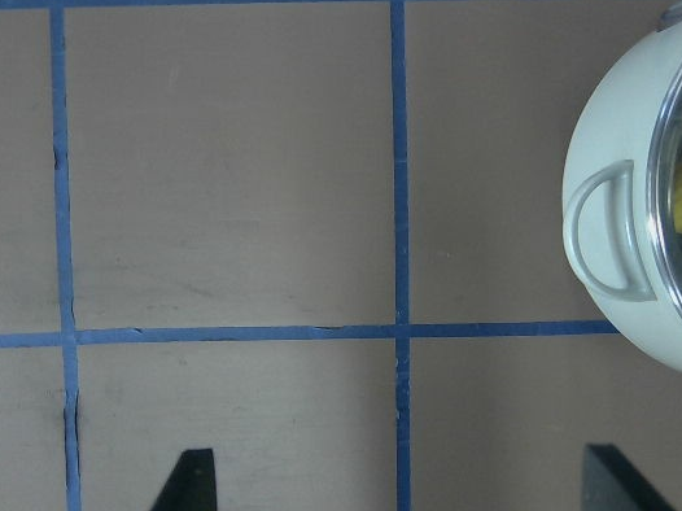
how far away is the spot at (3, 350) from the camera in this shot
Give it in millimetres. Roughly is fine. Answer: 435
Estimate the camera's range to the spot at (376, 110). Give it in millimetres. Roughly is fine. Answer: 419
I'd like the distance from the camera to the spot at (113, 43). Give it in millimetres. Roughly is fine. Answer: 419
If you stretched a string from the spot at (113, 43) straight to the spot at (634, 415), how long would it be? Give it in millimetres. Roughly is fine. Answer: 455
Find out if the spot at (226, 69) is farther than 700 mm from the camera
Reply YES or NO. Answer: NO
